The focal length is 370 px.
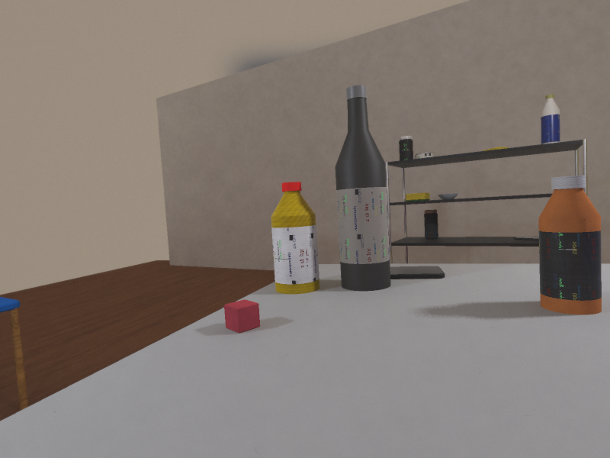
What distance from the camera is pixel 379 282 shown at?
1.769 ft

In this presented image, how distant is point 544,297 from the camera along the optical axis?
16.03 inches

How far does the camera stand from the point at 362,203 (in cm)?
52.9

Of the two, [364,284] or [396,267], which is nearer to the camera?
[364,284]

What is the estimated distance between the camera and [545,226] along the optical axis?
0.399m

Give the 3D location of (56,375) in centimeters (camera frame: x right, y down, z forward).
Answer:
(-126.7, 74.3, 187.3)

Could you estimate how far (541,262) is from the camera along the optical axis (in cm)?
40.9

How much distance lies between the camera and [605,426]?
0.659 feet

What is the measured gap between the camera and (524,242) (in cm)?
149.1

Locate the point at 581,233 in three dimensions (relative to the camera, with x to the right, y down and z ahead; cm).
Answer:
(28.2, 0.4, 37.6)

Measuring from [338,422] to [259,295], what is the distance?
13.61 inches

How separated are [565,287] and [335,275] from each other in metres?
0.355

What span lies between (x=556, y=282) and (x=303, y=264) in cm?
31.0

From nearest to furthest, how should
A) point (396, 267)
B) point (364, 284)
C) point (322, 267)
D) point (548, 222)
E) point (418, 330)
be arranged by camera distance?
point (418, 330) < point (548, 222) < point (364, 284) < point (396, 267) < point (322, 267)

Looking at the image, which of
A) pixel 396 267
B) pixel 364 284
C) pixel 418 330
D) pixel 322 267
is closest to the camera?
pixel 418 330

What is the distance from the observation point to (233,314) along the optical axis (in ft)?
1.277

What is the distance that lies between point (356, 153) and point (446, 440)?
402mm

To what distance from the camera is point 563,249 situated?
38.5cm

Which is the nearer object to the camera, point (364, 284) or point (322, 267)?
point (364, 284)

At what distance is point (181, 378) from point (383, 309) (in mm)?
246

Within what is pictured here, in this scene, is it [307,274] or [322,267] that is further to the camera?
[322,267]

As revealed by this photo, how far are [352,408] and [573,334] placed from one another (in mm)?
233

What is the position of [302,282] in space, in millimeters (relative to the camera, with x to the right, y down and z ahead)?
(-4, 78, 544)
